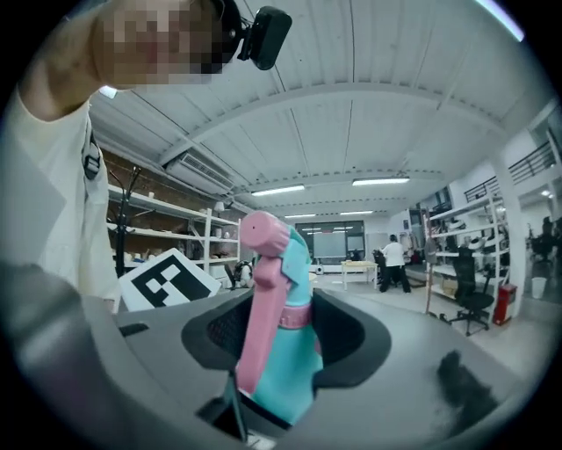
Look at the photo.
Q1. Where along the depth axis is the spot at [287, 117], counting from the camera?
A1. 5.2 ft.

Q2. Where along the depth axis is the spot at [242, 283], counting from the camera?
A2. 7.7 ft.

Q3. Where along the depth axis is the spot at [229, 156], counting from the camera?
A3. 8.0 ft.

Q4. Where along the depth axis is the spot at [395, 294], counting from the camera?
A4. 9.1 ft.

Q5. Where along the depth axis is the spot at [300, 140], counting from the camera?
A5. 6.7 ft.

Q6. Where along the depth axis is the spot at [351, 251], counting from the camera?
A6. 19.2 ft.

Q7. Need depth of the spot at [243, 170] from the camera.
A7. 9.7 ft.

